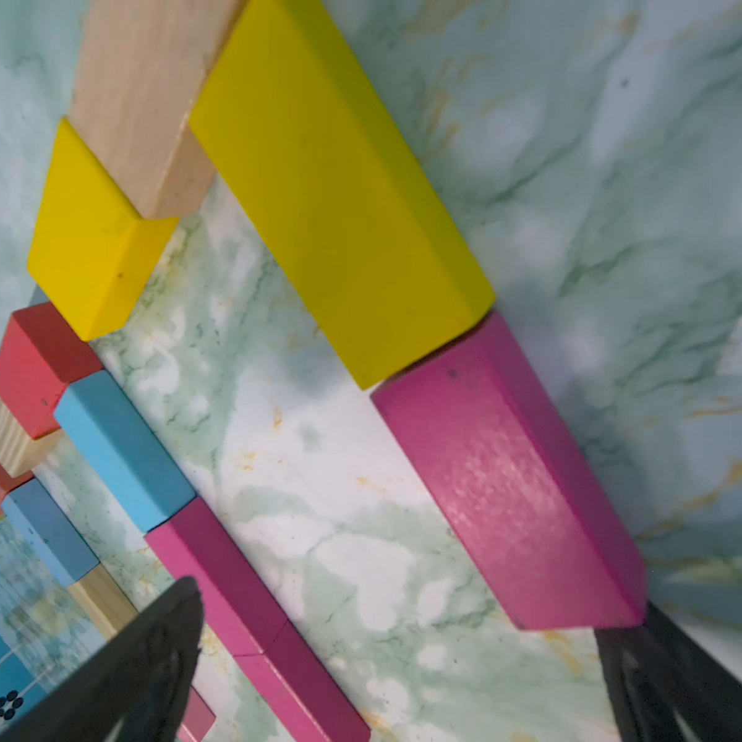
**At what distance from the camera does the magenta block appear?**
3 in

**What length does the magenta block have?**
2 in

**how wide is the magenta block, more than 2 in? Yes or no?**
no

